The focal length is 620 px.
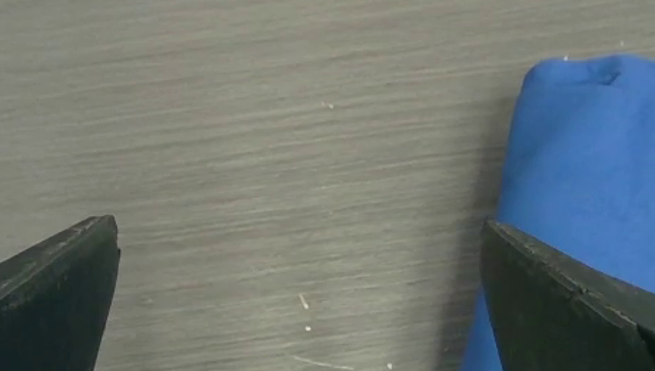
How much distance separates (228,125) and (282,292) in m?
0.129

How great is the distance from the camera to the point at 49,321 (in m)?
0.110

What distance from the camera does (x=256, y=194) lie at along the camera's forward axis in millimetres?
428

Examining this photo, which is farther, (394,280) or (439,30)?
(439,30)

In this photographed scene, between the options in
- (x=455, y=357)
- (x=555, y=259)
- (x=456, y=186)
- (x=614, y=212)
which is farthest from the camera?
(x=456, y=186)

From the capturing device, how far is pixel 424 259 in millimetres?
412

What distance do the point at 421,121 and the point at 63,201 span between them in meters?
0.259

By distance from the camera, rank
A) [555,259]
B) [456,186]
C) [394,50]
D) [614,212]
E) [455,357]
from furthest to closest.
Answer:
[394,50] > [456,186] > [455,357] > [614,212] > [555,259]

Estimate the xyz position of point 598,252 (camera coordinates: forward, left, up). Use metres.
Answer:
(0.334, -0.144, -0.035)

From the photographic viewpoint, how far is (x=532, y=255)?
0.120m

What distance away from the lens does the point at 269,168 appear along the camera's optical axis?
435 millimetres

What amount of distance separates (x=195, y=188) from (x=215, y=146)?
0.112 ft

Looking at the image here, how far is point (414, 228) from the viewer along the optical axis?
1.378 feet

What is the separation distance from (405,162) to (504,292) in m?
0.306

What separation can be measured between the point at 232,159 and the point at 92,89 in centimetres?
12.4

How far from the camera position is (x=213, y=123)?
447mm

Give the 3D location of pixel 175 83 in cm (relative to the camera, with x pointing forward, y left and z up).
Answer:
(46.0, 11.5, 7.7)

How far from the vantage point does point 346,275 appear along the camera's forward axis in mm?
407

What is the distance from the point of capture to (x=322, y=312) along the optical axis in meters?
0.398

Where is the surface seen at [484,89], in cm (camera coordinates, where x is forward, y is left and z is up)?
(46.1, -11.6, 7.2)

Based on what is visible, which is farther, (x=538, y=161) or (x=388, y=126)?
(x=388, y=126)

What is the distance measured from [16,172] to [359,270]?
25.2 centimetres

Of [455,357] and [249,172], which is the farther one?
[249,172]
